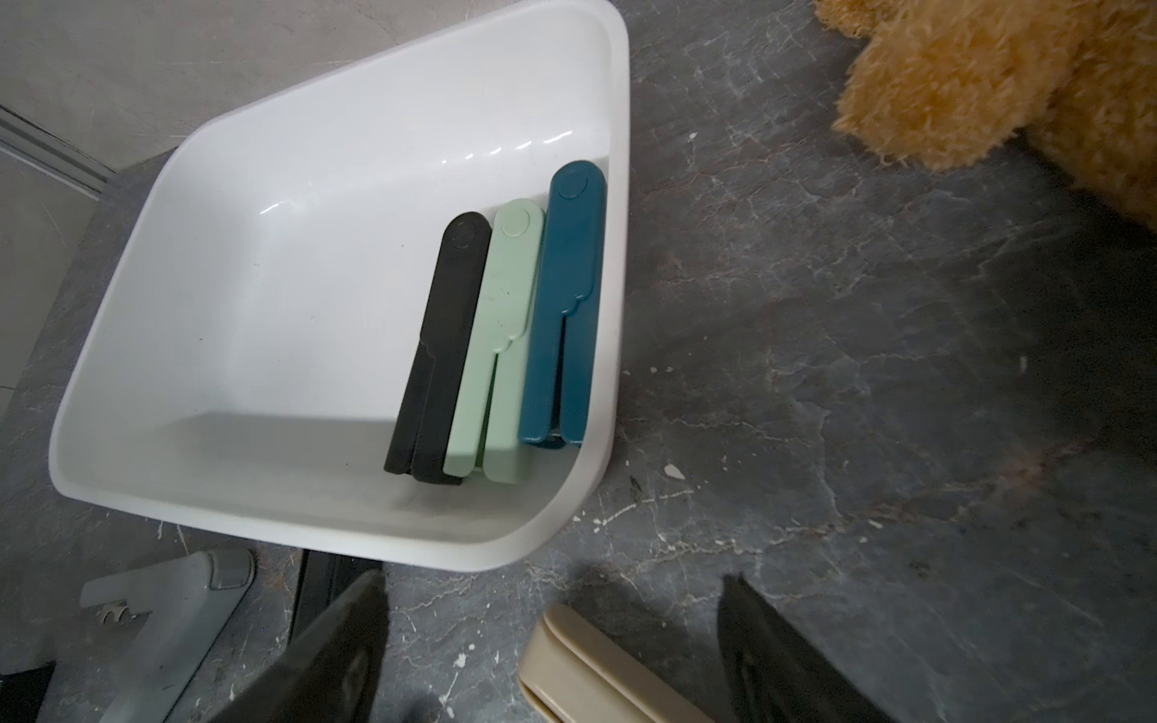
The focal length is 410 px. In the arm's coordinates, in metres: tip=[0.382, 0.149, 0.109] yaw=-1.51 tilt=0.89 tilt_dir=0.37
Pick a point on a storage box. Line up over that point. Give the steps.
Storage box: at (250, 282)
Spot straight below the gripper: (635, 565)
Error right in the image ≈ -0.295 m
Error up in the image ≈ 0.184 m
Image right, in the arm's axes = (cos(yaw), sin(yaw)) = (cos(-1.51), sin(-1.51)) = (0.061, -0.998)
Image up, in the arm's axes = (-sin(yaw), cos(yaw)) = (0.998, 0.061)
Move = error right · image right + error up · image up = -0.295 · (0.061, -0.998) + 0.184 · (0.998, 0.061) = (0.166, 0.306) m
Target = tip + move = (0.382, 0.149) + (0.166, 0.306) = (0.548, 0.455) m
Length of the move = √(0.166² + 0.306²) = 0.348 m
Lined up to begin with (within 0.02 m)? 0.348 ≥ 0.02, so no
